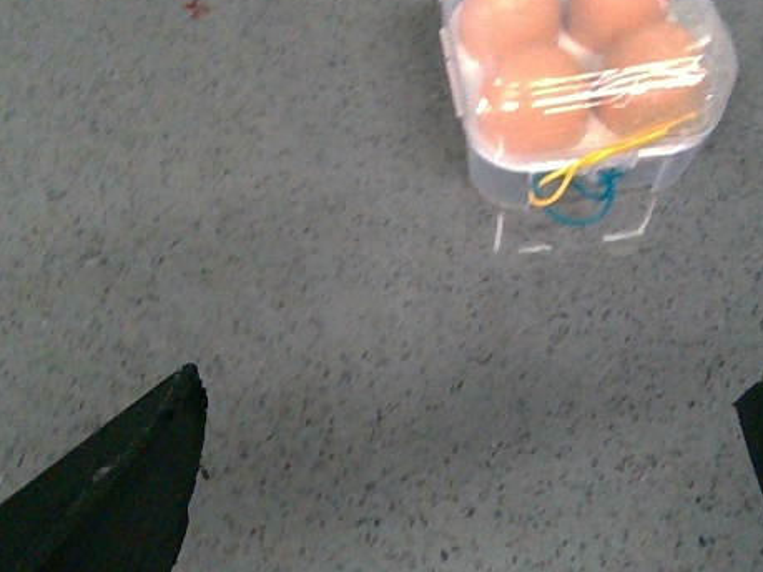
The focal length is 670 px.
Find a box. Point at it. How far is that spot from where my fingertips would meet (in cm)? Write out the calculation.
Where the fingertips would meet: at (469, 391), depth: about 10.2 cm
Box: at (617, 128), depth: about 24.3 cm
Forward = object depth - fingertip depth = 24.3 - 10.2 = 14.1 cm
Right of the fingertips: about 6.7 cm
Down from the fingertips: about -6.6 cm
Total distance = sqrt(forward^2 + right^2 + down^2) = sqrt(14.1^2 + 6.7^2 + (-6.6)^2) = 16.9 cm
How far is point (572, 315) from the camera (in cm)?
25.1
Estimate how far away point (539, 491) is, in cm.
22.2
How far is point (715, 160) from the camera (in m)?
0.28
